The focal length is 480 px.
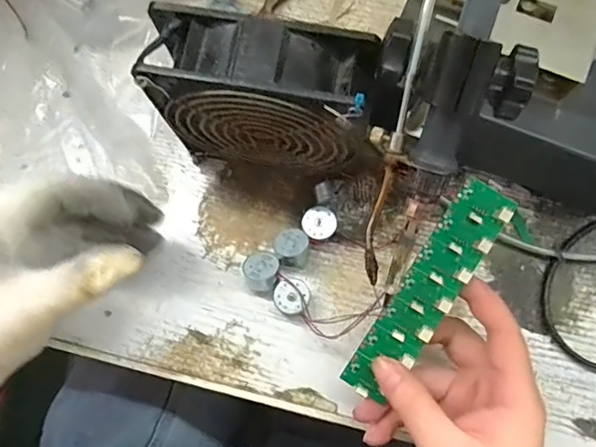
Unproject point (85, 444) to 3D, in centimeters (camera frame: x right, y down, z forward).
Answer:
(-16.6, 17.3, 38.6)

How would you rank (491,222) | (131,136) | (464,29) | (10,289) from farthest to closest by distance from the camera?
(131,136)
(491,222)
(10,289)
(464,29)

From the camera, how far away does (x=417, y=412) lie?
250mm

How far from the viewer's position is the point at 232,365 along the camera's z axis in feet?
1.053

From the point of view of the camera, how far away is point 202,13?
0.244 m

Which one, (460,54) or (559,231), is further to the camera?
(559,231)

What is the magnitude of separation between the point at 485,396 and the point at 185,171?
0.805ft

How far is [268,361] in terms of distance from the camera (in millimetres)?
321

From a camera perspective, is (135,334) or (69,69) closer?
(135,334)

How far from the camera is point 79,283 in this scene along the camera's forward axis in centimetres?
23.6

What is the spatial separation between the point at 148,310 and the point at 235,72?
0.175 meters

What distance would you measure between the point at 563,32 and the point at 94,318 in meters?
0.338

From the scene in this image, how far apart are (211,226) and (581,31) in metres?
0.258

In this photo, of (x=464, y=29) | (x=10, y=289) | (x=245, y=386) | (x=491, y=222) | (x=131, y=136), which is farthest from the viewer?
(x=131, y=136)

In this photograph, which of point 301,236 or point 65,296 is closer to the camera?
point 65,296

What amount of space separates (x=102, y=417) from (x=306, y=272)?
0.208m

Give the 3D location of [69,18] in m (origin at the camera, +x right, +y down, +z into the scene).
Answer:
(-0.171, -0.154, 0.371)

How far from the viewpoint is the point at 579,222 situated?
334mm

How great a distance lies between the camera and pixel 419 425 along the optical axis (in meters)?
0.247

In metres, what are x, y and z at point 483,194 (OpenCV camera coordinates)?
(0.102, -0.016, 0.260)

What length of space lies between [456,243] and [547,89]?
0.352 feet

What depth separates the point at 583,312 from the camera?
1.048 feet

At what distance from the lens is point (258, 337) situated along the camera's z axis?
325 mm
